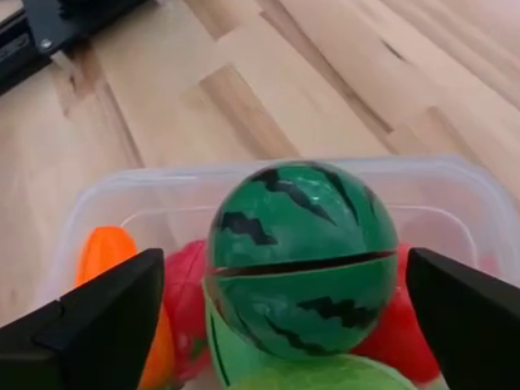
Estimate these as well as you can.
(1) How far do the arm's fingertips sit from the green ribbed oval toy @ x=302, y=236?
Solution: Estimated at 1.5 centimetres.
